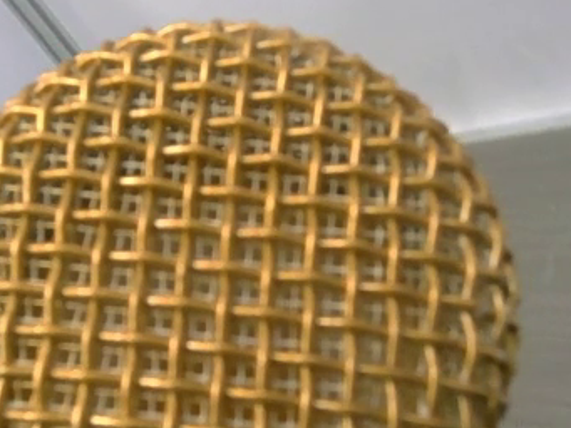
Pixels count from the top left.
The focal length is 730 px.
Prompt: By what amount is pixel column 529, row 171 deeper than pixel column 191, row 79 in centimeters?
Response: 58.9cm

Prompt: Compute the depth of pixel column 84, row 366 in camera coordinates. (Unit: centimeters)
Response: 5.8cm

Prompt: Estimate the camera's range to pixel column 282, row 395. (Unit: centimeters)
Response: 5.9cm

Prompt: Pixel column 295, row 92 and pixel column 533, row 418: which is further from the camera?
Response: pixel column 533, row 418

Prompt: is pixel column 84, row 221 closer than 3cm to the camera
Response: no

Prompt: What is the true 3D distance from pixel column 529, row 171 to pixel column 191, row 79 in centimeters?
Response: 63.1cm

